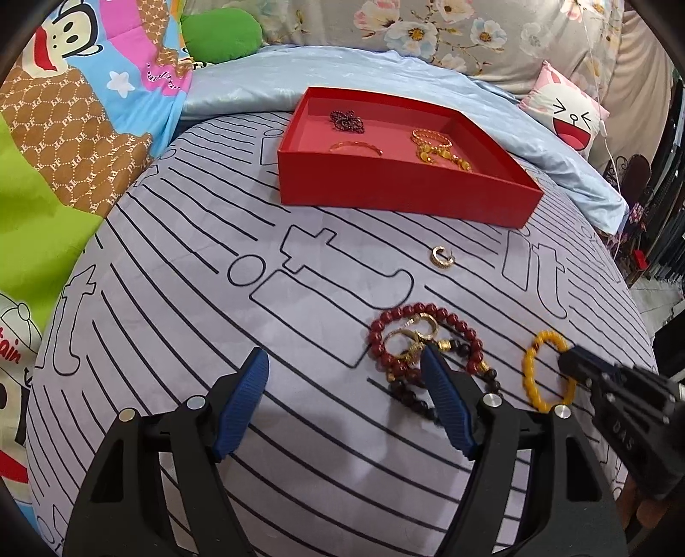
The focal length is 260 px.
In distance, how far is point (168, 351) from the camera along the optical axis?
0.124m

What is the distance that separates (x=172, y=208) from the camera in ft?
0.632

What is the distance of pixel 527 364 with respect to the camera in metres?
0.140

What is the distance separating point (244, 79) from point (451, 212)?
0.453 meters

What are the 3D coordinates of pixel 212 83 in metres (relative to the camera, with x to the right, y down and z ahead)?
(-0.244, -0.366, 0.349)

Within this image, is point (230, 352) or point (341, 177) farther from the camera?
point (341, 177)

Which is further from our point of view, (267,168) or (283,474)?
(267,168)

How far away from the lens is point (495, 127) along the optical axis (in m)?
0.376

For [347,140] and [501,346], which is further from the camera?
[347,140]

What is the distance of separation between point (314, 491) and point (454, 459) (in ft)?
0.242

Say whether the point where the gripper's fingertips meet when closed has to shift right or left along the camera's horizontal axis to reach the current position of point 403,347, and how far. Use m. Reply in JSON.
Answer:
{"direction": "right", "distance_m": 0.035}

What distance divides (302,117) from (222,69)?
1.634 feet

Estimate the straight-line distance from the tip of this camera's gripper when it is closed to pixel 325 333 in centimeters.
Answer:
1.8

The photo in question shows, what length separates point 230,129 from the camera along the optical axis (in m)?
0.304

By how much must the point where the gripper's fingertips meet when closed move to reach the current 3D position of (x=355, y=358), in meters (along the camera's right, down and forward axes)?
(0.007, 0.009, 0.007)

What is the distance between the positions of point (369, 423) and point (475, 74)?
1355mm

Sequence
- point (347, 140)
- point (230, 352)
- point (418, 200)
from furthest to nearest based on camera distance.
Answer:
point (347, 140) → point (418, 200) → point (230, 352)

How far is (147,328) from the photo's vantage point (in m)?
0.128

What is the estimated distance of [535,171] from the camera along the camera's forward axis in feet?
1.201

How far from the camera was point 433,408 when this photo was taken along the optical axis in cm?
12.1

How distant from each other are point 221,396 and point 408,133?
38.7 cm

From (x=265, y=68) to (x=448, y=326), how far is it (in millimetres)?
660

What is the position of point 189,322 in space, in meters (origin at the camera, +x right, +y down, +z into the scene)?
(-0.091, 0.026, 0.137)

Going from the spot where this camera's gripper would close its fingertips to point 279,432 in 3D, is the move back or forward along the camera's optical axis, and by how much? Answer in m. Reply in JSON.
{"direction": "back", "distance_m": 0.021}

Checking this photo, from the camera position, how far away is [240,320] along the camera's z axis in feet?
0.469

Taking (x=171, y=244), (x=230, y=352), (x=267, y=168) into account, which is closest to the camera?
(x=230, y=352)

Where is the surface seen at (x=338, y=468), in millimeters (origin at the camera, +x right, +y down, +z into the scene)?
(-2, 90, 102)
